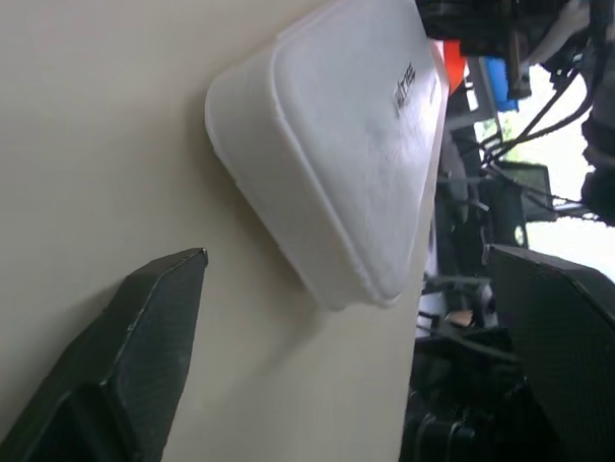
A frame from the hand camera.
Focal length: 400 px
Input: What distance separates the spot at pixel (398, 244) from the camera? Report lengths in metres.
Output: 0.130 metres
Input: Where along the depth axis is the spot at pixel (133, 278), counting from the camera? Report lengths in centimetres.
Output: 7.2 centimetres
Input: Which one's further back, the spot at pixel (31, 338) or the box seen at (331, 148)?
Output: The box seen at (331, 148)
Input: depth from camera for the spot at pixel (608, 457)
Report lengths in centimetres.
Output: 6.4 centimetres
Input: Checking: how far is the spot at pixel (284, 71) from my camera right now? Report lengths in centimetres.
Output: 9.0 centimetres
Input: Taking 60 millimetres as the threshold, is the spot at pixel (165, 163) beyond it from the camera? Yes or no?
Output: Yes
